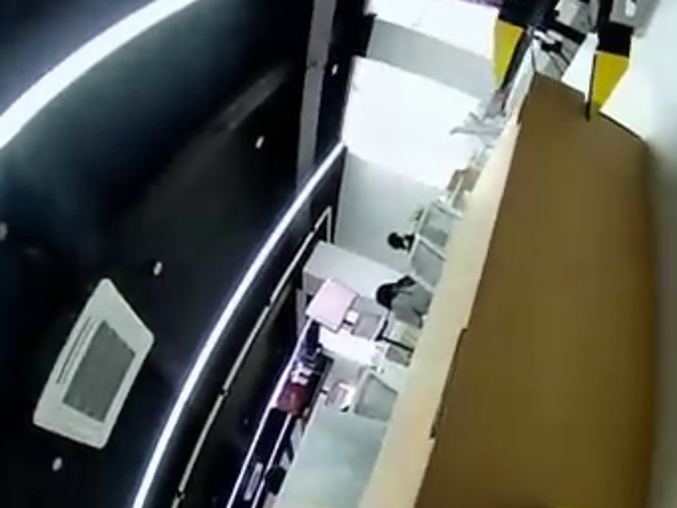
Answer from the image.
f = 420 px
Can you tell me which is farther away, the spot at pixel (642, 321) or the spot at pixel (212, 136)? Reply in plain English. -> The spot at pixel (212, 136) is further.
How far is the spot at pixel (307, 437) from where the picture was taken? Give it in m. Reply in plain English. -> 1.21 m.
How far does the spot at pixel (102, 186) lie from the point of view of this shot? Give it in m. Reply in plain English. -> Roughly 2.39 m from the viewpoint.
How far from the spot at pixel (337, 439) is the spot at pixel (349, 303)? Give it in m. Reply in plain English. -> About 2.84 m apart.
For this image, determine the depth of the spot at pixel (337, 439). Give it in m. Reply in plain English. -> The spot at pixel (337, 439) sits about 1.18 m away.
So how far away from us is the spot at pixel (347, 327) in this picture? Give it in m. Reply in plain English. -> It's 4.02 m away.
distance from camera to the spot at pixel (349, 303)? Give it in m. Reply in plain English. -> I'd estimate 4.02 m.
